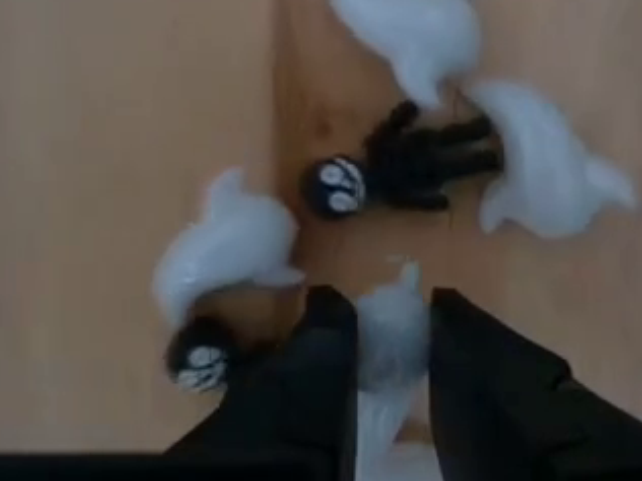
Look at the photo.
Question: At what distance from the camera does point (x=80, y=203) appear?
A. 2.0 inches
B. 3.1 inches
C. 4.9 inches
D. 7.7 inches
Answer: C

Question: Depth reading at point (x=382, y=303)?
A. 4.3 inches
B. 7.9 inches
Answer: A

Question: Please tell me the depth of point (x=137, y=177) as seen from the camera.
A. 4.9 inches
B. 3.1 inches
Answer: A

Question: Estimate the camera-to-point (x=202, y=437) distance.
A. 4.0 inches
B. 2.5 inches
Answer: B

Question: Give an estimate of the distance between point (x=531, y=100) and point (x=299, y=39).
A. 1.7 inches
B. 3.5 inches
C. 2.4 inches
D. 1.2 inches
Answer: A

